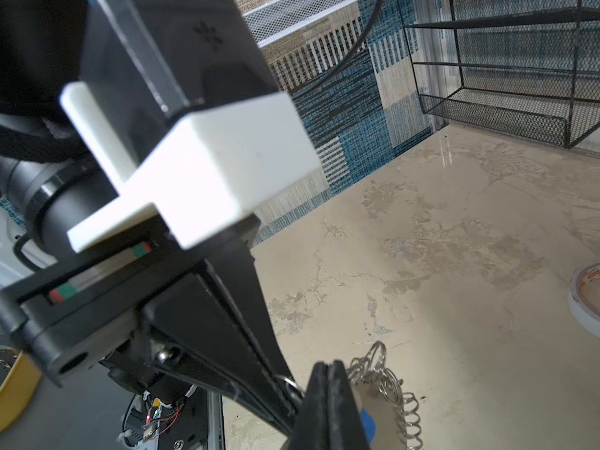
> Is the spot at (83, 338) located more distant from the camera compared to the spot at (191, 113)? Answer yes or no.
yes
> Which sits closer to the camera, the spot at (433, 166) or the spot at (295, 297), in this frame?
Out of the spot at (433, 166) and the spot at (295, 297), closest to the camera is the spot at (295, 297).
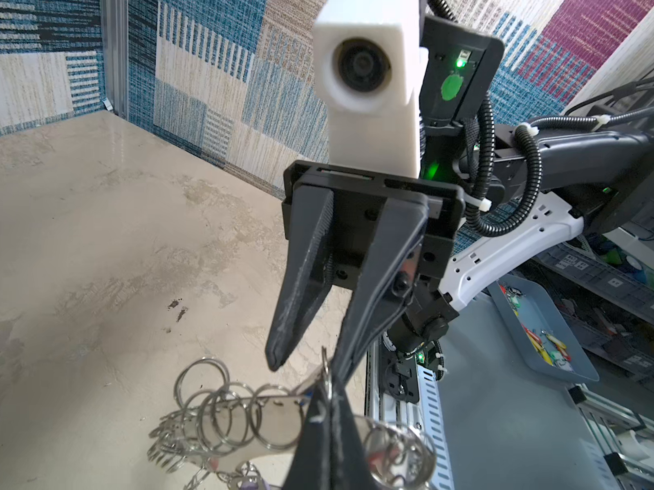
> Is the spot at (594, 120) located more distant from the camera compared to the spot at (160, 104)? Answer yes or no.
no
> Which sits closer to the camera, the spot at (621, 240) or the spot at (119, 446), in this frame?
Out of the spot at (621, 240) and the spot at (119, 446), closest to the camera is the spot at (119, 446).
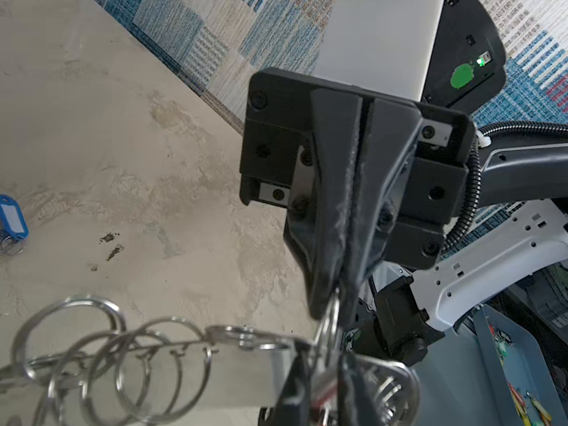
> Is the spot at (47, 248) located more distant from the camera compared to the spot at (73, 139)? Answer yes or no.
no
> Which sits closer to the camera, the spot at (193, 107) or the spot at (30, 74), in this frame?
Out of the spot at (193, 107) and the spot at (30, 74), closest to the camera is the spot at (30, 74).
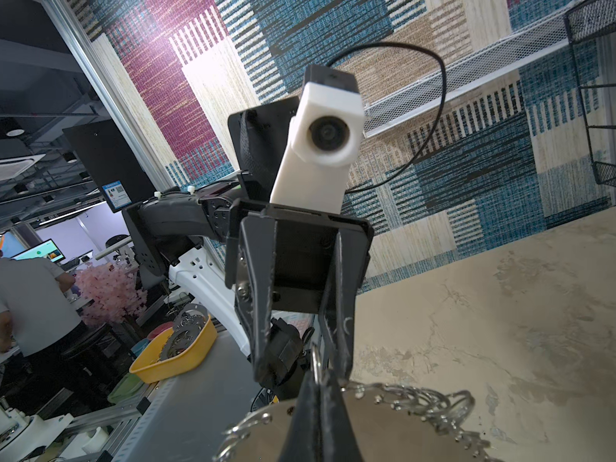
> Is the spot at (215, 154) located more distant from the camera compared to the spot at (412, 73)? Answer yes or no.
yes
